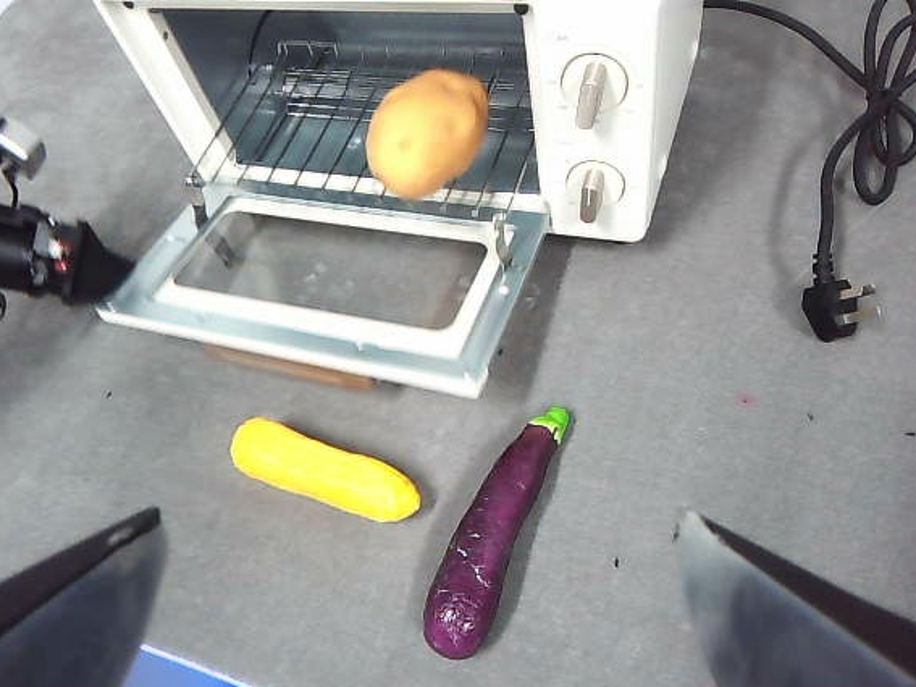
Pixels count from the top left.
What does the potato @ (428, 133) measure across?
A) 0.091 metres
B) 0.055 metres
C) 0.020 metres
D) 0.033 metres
A
